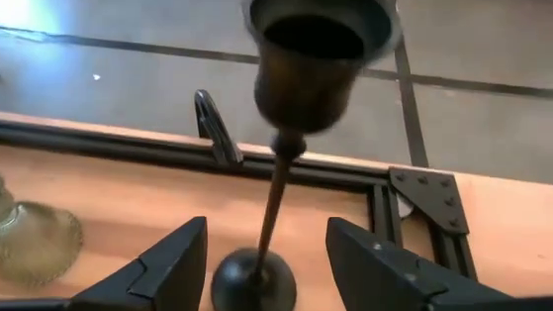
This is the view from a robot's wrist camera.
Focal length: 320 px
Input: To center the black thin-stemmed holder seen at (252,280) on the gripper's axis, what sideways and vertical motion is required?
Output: left: 0.3 centimeters and down: 10.7 centimeters
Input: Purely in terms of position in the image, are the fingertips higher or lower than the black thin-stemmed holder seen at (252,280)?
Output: higher
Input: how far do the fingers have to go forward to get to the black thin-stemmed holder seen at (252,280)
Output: 10.5 centimeters
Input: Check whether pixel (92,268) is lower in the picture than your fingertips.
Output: yes
